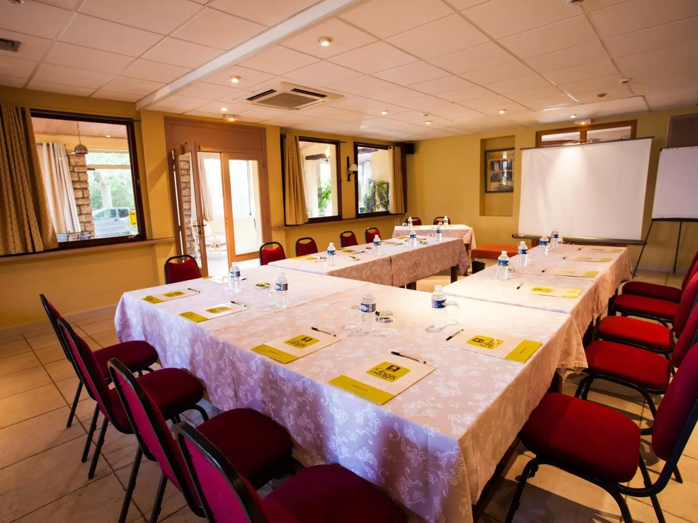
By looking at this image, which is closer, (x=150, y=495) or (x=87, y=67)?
(x=150, y=495)

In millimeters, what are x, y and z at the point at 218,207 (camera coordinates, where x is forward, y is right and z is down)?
(8687, -3061, -1255)

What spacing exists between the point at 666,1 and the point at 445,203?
6473 millimetres

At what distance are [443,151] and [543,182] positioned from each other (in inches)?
92.4

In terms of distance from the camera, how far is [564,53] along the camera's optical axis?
3.40m

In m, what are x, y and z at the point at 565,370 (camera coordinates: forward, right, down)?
(2.33, 1.30, 0.66)

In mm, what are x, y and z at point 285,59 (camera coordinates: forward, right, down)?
(3201, -542, -1727)

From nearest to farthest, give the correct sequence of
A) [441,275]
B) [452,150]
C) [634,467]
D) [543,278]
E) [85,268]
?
[634,467] → [543,278] → [85,268] → [441,275] → [452,150]

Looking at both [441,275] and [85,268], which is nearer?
[85,268]

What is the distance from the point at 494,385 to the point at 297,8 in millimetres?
2527

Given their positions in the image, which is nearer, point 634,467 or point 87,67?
point 634,467

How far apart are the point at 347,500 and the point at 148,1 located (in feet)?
9.24

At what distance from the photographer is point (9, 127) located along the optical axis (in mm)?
3830

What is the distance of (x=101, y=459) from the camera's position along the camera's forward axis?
2.12 meters

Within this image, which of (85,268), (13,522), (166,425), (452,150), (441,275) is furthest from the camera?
(452,150)

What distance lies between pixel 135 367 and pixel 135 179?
3518 mm

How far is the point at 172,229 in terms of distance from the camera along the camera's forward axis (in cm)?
523

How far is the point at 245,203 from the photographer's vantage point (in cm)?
738

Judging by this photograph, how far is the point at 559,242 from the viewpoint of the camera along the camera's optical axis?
465cm

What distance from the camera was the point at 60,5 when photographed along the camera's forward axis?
2.24m

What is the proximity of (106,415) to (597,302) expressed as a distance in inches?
123

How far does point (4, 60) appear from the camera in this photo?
121 inches

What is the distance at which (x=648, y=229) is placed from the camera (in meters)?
6.58
